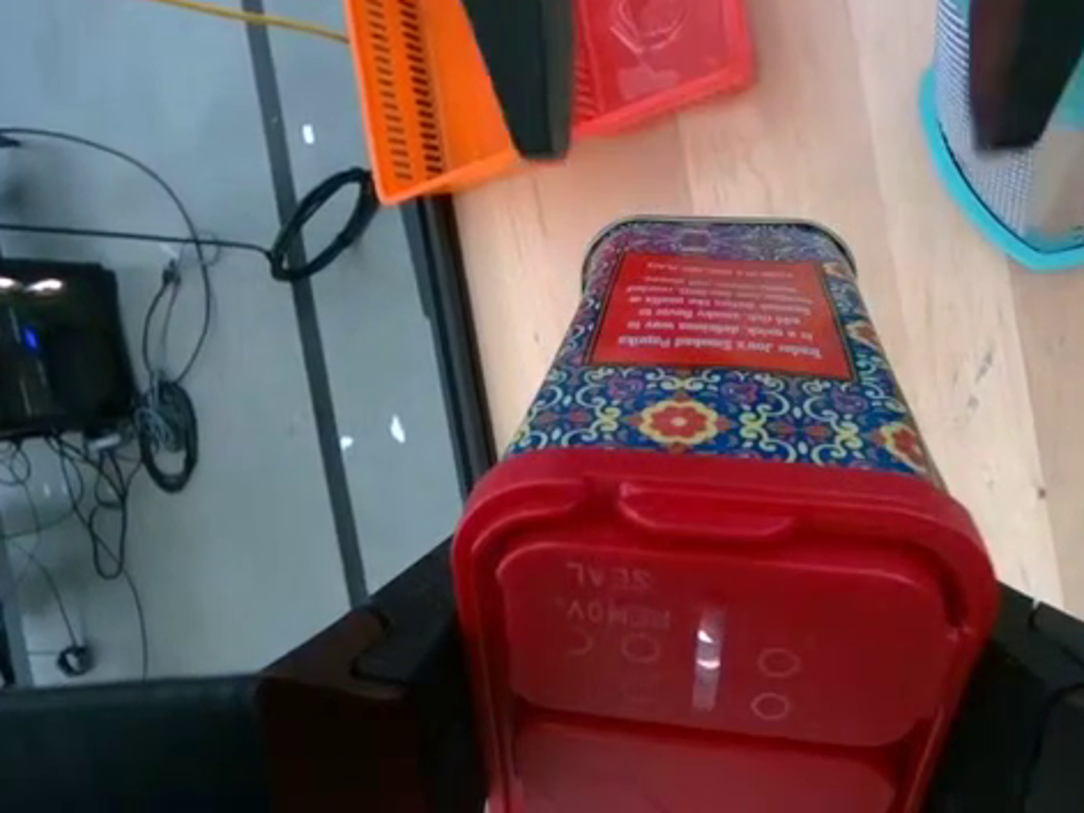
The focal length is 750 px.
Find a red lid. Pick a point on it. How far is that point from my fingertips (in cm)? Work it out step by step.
Where the fingertips would meet: at (676, 536), depth ≈ 11.0 cm
Red lid: at (728, 606), depth ≈ 6.1 cm
Ahead = object depth − fingertip depth = 6.1 − 11.0 = -4.9 cm
Right of the fingertips ≈ 0.0 cm
Down from the fingertips ≈ -0.3 cm
Total distance = √(ahead² + right² + down²) = √((-4.9)² + 0.0² + (-0.3)²) = 4.9 cm
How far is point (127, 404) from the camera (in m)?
2.134
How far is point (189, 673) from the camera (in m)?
2.148
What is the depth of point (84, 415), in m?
2.044
